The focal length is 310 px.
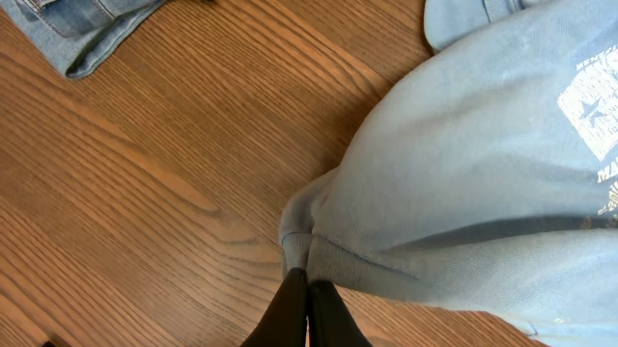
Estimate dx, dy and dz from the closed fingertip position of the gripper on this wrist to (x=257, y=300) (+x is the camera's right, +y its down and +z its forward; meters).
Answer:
(-0.043, 0.072, 0.167)

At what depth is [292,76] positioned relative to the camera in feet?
0.802

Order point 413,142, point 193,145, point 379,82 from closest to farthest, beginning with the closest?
1. point 413,142
2. point 379,82
3. point 193,145

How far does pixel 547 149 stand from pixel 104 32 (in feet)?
1.120

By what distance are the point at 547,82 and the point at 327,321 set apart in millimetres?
241

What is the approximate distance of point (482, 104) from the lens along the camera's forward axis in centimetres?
21.6

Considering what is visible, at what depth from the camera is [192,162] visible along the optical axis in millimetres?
259

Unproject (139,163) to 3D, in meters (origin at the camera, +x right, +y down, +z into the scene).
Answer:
(-0.144, -0.009, 0.264)

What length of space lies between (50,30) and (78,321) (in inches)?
9.81

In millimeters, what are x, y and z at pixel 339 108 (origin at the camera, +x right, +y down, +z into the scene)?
(23, -51, 242)

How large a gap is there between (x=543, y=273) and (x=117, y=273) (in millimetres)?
337

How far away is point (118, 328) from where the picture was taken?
0.279 m

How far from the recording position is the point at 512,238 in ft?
0.700

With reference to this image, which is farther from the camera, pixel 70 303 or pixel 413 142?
pixel 70 303

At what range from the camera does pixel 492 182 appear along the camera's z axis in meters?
0.217

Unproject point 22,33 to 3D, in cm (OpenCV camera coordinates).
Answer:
(-24.6, -12.1, 26.7)

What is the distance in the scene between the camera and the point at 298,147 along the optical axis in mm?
248

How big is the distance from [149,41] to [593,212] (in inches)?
14.19

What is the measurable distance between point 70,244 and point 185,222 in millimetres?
113

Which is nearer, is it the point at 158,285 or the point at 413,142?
the point at 413,142

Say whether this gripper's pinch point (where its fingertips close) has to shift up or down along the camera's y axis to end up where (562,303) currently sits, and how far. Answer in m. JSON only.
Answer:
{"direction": "down", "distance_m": 0.057}

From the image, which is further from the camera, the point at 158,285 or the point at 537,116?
the point at 158,285

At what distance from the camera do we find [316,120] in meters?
0.245

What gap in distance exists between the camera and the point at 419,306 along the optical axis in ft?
0.812

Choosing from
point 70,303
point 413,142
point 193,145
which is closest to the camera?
point 413,142

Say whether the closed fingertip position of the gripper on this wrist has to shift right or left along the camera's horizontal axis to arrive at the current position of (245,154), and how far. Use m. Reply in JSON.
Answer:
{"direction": "left", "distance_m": 0.051}

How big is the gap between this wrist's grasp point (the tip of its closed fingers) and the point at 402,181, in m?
0.134
